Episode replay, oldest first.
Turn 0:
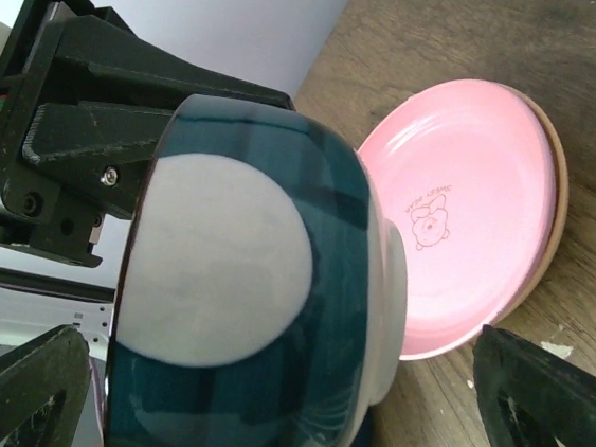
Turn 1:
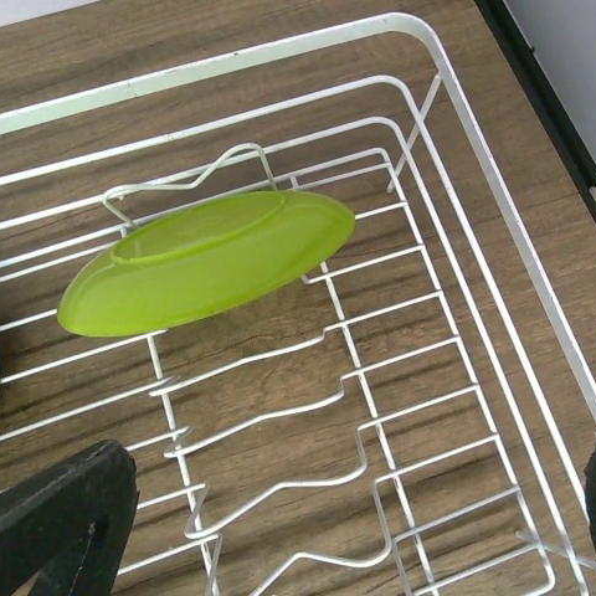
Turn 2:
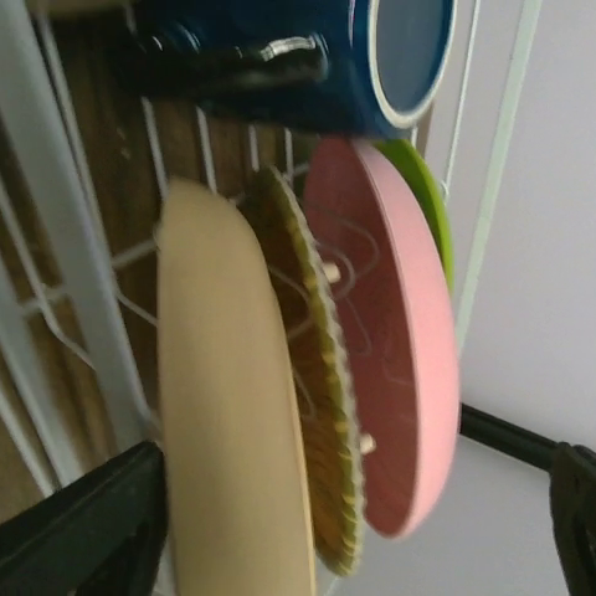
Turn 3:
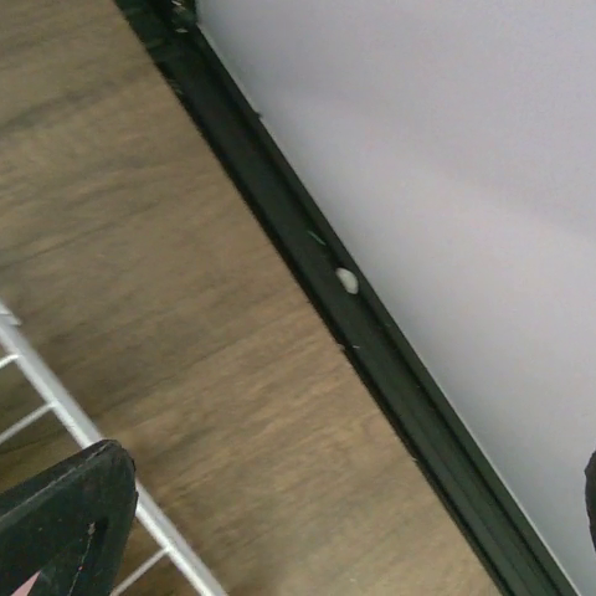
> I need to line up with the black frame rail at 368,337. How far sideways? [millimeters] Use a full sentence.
The sideways correction needed to align the end effector with the black frame rail at 368,337 is 6 millimetres right.
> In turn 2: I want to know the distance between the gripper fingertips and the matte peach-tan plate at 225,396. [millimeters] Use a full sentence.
Measured at the fingertips, my distance to the matte peach-tan plate at 225,396 is 31 millimetres.
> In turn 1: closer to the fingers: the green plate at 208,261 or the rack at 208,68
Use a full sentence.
Of the rack at 208,68 and the green plate at 208,261, the fingertips are closer to the green plate.
